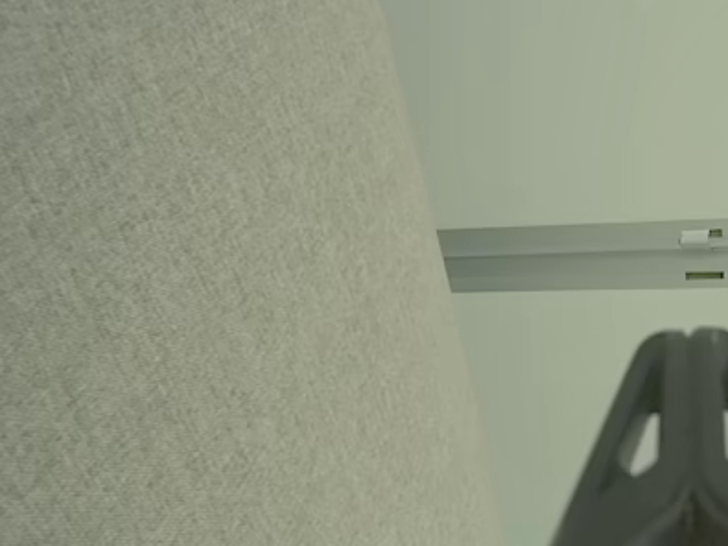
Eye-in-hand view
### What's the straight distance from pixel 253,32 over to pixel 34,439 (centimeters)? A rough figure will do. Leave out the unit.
14

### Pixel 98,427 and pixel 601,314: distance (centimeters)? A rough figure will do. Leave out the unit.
63

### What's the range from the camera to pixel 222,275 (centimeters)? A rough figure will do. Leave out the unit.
27

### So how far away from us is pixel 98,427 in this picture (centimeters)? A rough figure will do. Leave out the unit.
23

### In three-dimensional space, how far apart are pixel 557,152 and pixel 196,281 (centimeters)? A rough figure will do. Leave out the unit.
52

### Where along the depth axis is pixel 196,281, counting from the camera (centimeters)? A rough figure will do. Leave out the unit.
26

